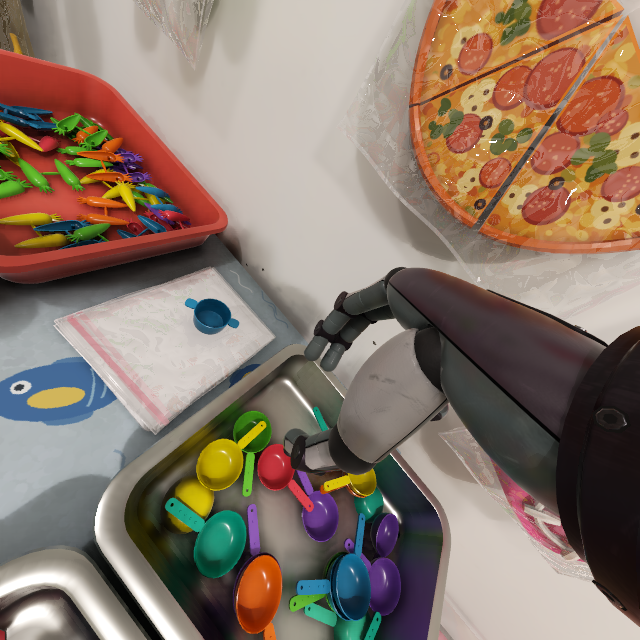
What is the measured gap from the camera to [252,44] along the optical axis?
9.82 inches

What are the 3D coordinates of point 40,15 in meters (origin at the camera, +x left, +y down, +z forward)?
(0.468, -0.510, 0.410)

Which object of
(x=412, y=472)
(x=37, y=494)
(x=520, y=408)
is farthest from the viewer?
(x=412, y=472)

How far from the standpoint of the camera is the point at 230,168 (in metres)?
0.330

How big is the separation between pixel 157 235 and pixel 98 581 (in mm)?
271

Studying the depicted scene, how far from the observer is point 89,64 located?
395 mm

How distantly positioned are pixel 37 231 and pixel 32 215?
1.8 cm

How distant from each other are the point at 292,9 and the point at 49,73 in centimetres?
32.7

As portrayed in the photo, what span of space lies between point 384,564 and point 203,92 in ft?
1.886

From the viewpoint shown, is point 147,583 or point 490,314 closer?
point 490,314

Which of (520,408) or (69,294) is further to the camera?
(69,294)

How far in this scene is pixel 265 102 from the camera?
0.876ft

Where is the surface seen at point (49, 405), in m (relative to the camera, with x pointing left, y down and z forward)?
(0.214, 0.068, 0.193)

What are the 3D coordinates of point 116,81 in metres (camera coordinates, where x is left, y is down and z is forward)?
(0.314, -0.368, 0.378)

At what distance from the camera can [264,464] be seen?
0.826ft

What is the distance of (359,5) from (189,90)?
23.5 cm

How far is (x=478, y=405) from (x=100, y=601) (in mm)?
212

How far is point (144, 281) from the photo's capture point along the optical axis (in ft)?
0.936

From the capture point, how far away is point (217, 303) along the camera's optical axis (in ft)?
0.968

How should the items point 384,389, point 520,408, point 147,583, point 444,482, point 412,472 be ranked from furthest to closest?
point 444,482 → point 412,472 → point 147,583 → point 384,389 → point 520,408

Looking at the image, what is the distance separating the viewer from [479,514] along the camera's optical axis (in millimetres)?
348

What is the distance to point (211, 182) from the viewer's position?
0.359m

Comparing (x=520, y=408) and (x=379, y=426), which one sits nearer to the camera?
(x=520, y=408)
